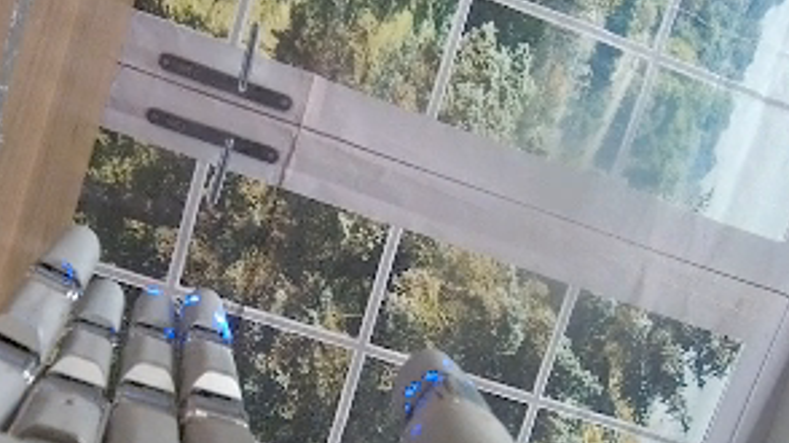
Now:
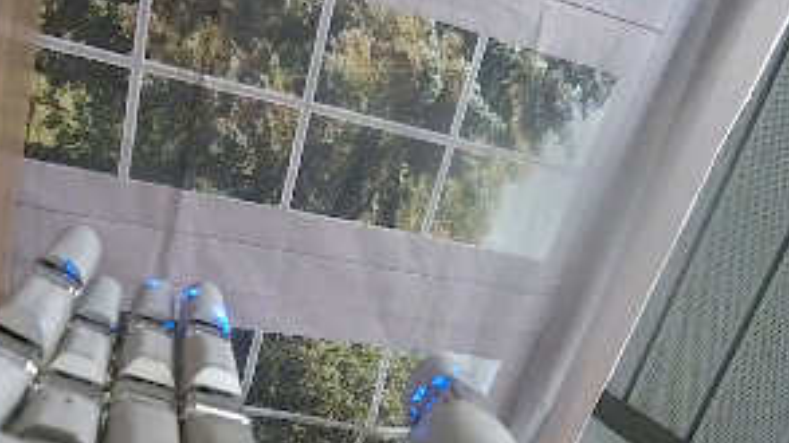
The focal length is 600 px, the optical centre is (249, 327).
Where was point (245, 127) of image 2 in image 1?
[287, 366]
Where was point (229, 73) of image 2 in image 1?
[274, 307]
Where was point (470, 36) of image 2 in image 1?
[558, 286]
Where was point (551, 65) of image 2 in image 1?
[657, 324]
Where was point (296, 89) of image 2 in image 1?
[350, 329]
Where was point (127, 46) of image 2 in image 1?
[161, 271]
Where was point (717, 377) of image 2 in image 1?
out of view
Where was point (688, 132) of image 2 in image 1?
out of view
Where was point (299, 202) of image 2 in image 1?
out of view
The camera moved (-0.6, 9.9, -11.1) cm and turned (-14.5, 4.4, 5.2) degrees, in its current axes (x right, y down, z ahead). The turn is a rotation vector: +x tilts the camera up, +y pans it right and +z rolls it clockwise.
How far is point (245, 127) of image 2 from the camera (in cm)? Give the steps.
Same point in image 1: (287, 366)
Lens distortion: small, but non-square pixels can throw off triangulation
Depth by eye ≈ 69.8 cm
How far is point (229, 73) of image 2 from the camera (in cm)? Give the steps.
Same point in image 1: (274, 307)
Lens distortion: small, but non-square pixels can throw off triangulation
Depth by eye ≈ 67.4 cm
